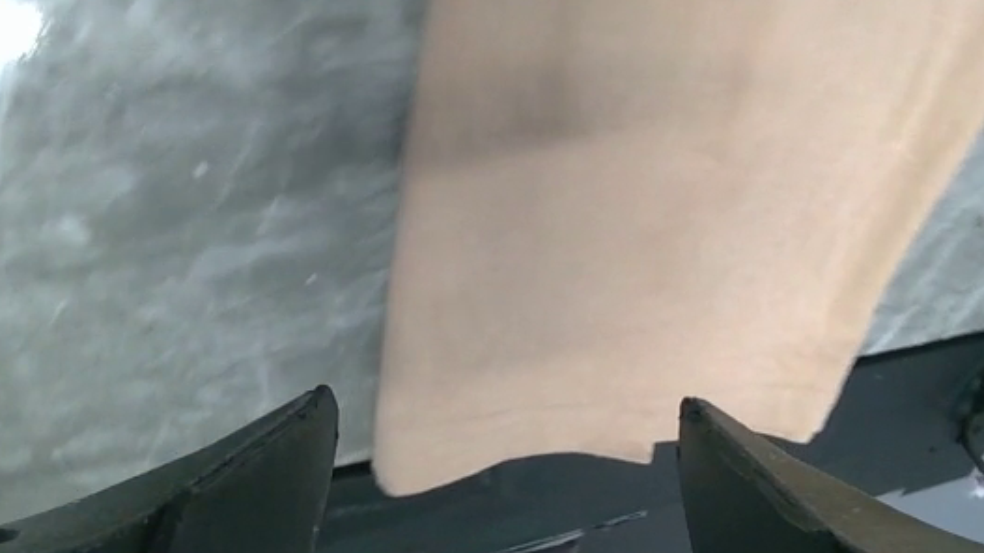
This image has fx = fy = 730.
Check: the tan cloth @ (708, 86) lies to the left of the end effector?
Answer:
No
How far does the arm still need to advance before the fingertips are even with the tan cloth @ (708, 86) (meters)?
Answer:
0.126 m
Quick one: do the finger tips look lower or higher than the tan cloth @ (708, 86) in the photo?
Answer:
Lower
